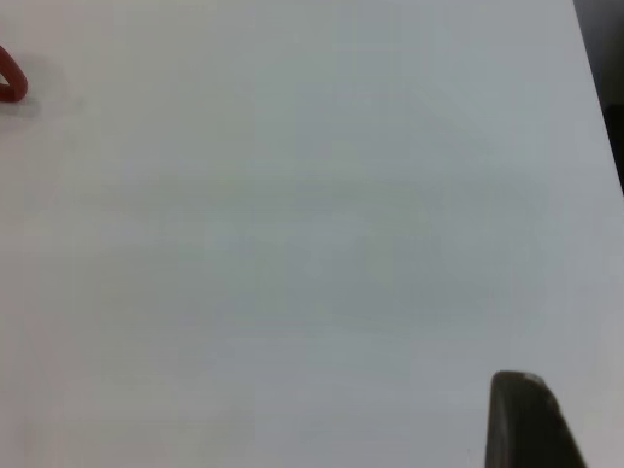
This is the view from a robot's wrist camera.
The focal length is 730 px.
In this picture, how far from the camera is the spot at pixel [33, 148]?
Looking through the camera, the spot at pixel [33, 148] is about 0.558m away.

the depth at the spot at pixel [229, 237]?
The distance from the camera to the spot at pixel [229, 237] is 0.520m.

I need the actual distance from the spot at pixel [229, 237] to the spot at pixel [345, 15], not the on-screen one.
The real-world distance between the spot at pixel [229, 237] and the spot at pixel [345, 15] is approximately 0.227m.

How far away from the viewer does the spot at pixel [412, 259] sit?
The image puts the spot at pixel [412, 259] at a depth of 0.509m.

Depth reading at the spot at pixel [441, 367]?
The camera's distance to the spot at pixel [441, 367] comes out to 0.473m.

